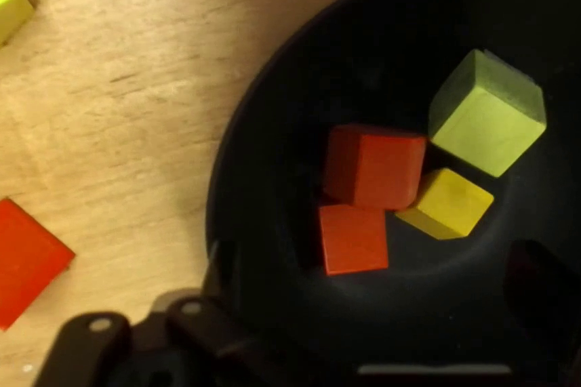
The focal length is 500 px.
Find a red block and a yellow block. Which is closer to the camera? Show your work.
Red block: pixel (372, 171), depth: about 17.8 cm
Yellow block: pixel (451, 206), depth: about 20.3 cm
Depths: 17.8 < 20.3
Closer: red block
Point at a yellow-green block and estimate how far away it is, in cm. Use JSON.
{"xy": [487, 113], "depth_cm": 17.2}
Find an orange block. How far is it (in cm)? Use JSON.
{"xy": [2, 260], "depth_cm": 20.7}
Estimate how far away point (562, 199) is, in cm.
21.5
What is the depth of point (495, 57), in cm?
19.1
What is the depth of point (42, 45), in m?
0.202
